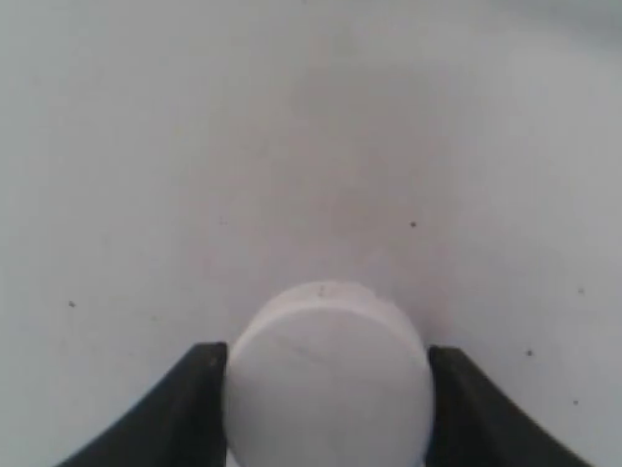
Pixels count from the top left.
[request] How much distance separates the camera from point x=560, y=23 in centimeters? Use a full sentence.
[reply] From where the picture was taken, point x=560, y=23 is about 11.4 cm away.
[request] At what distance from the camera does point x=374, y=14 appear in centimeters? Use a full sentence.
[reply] Looking through the camera, point x=374, y=14 is about 11.8 cm away.
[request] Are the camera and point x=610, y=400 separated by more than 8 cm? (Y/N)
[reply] Y.
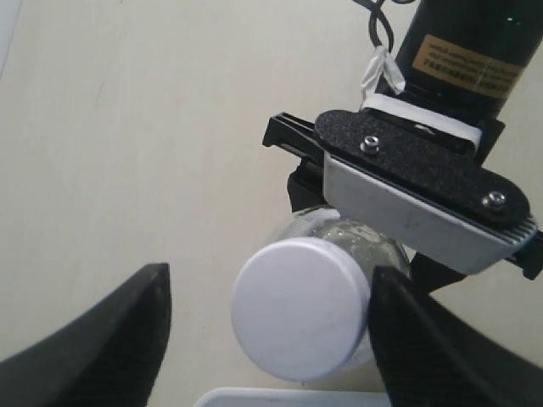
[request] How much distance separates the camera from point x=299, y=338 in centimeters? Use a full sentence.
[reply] From where the picture was taken, point x=299, y=338 is about 12.5 cm away.
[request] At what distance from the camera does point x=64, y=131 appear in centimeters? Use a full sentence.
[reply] Looking through the camera, point x=64, y=131 is about 46.1 cm away.
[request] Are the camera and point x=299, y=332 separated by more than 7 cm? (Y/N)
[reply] Y.
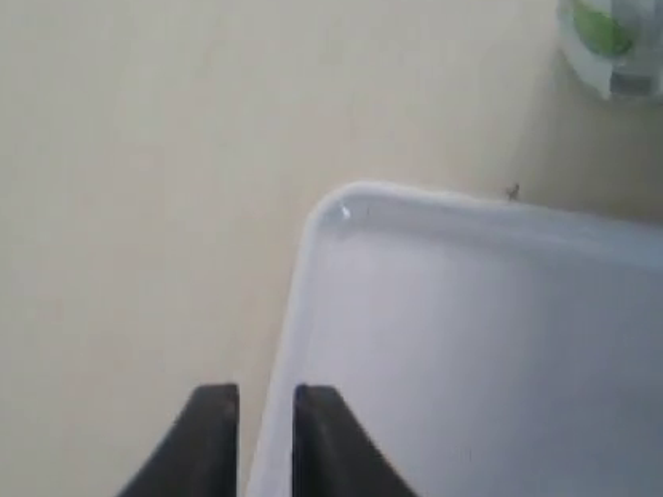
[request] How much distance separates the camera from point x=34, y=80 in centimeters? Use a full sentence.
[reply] From where the picture was taken, point x=34, y=80 is about 47.3 cm away.
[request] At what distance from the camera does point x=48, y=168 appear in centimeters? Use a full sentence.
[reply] Looking through the camera, point x=48, y=168 is about 46.1 cm away.
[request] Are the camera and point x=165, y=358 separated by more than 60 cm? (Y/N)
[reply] N.
